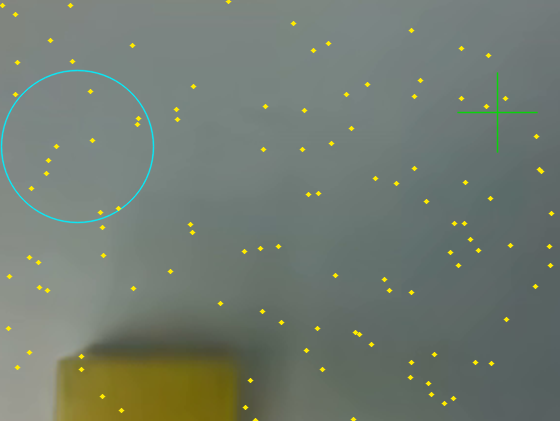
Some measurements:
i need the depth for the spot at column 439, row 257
It's about 12.2 inches away.
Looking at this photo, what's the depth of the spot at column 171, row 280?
Depth: 12.1 inches.
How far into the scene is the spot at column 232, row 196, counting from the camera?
Estimated at 12.2 inches.
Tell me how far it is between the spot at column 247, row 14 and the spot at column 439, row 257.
Somewhere around 3.2 inches.
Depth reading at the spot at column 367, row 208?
Around 12.2 inches.
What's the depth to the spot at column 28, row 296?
Looks like 12.0 inches.
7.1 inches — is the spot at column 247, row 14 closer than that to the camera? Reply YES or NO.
NO.
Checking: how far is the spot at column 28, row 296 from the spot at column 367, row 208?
My estimate is 3.5 inches.
